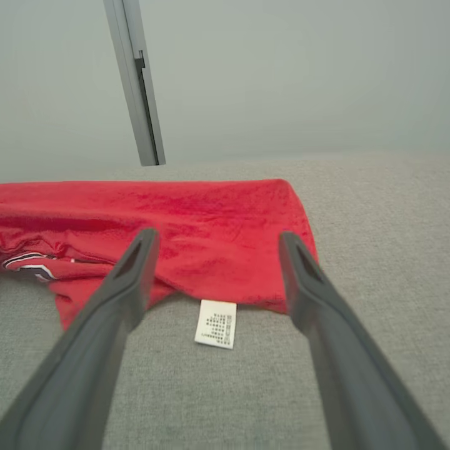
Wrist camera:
I need the width of the label. In inches, please. Answer: 1.0
How far away does the garment near 54,230 sit from the point where this was shot? In inches, please. Answer: 9.6
How far away does the label sit from the point where this was shot? In inches, please. Answer: 8.3
